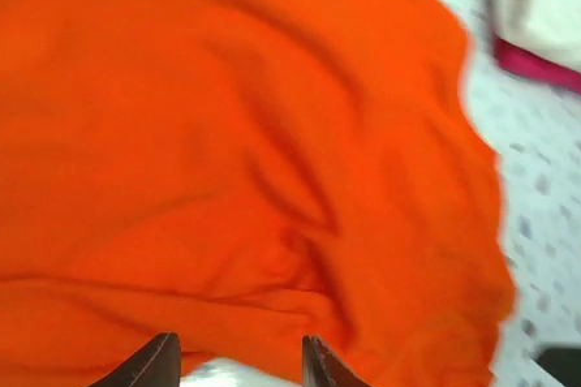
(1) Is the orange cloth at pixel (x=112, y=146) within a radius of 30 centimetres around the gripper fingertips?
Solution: yep
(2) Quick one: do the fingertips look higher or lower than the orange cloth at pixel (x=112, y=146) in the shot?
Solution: lower
